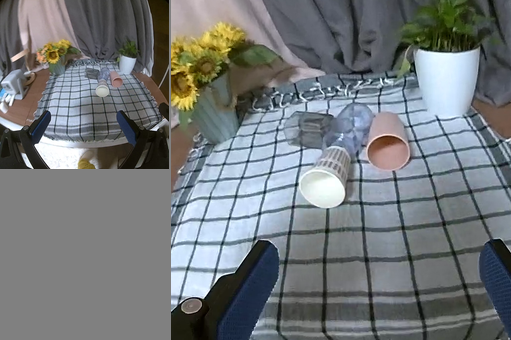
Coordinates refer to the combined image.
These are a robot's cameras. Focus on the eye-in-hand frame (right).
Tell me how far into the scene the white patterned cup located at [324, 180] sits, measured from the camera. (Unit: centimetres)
45.4 cm or so.
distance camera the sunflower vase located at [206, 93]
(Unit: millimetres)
Estimated at 582 mm.
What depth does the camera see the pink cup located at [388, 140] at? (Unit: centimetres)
Its depth is about 53.4 cm.
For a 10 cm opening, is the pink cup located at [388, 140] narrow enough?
Yes
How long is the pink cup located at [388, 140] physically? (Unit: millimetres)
It's about 112 mm long.
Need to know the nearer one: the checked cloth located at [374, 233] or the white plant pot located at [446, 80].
The checked cloth sits closer.
